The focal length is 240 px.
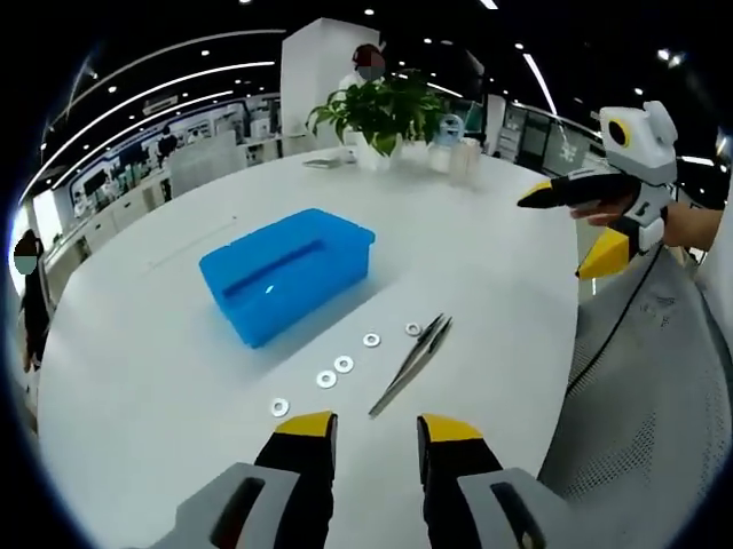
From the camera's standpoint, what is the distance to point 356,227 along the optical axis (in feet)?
0.872

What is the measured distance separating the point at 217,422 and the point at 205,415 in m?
0.014

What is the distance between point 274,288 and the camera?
0.183 meters

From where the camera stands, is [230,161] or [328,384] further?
[230,161]

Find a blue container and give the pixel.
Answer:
(288,273)

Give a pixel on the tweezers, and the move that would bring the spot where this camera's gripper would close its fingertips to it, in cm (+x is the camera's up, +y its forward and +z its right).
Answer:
(411, 364), offset (0.0, 8.5, 2.5)

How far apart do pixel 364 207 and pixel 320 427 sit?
41.5 centimetres

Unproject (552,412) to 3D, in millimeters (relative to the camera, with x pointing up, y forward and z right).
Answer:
(-105, 157, 157)

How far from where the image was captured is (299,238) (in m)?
0.306

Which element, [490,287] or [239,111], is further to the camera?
[239,111]

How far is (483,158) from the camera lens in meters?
1.093

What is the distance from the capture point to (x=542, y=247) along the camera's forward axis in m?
0.372

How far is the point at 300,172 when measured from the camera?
65.7 centimetres

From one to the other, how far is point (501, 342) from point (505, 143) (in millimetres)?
6112

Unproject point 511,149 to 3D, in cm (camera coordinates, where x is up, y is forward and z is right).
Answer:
(344.3, 425.3, 311.2)

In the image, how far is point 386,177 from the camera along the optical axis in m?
0.602

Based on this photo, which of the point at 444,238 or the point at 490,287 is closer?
the point at 490,287

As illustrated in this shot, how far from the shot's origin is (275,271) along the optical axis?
0.920 feet

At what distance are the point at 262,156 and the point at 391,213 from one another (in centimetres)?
383.9
